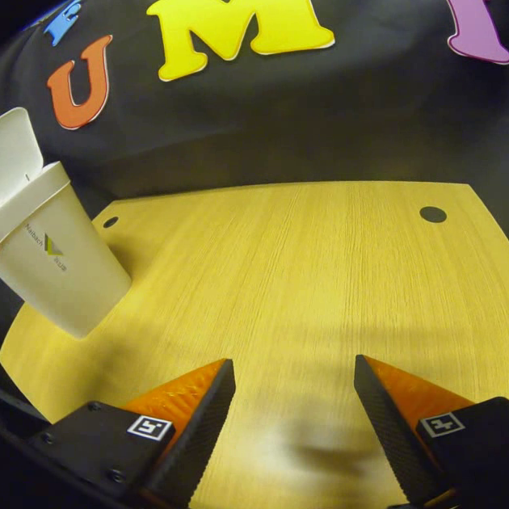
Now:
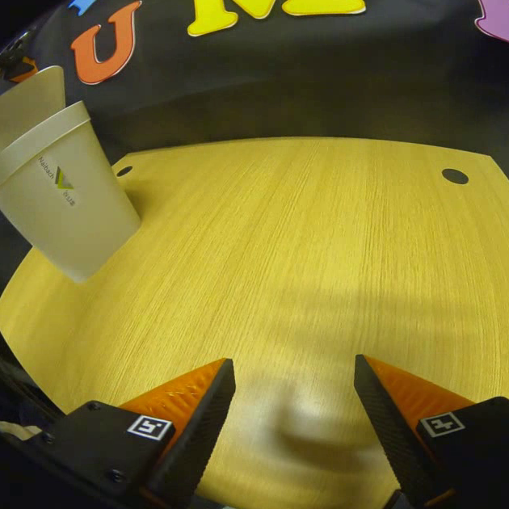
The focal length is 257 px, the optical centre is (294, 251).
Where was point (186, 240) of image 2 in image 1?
[180, 293]
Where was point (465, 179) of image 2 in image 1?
[442, 214]
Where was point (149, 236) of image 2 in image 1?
[141, 293]
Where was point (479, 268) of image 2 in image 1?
[459, 299]
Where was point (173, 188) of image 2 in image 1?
[160, 243]
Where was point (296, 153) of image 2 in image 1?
[276, 198]
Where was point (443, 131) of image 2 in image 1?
[416, 162]
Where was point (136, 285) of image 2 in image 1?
[137, 337]
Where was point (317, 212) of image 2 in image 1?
[300, 259]
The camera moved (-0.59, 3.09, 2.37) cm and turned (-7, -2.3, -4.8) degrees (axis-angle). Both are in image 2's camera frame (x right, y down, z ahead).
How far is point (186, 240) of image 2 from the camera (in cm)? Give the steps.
In image 1: (180, 293)
Lens distortion: too large to triangulate
Depth ≈ 35.0 cm
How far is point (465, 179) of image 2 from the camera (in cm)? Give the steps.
In image 1: (442, 214)
Lens distortion: too large to triangulate
Depth ≈ 36.3 cm
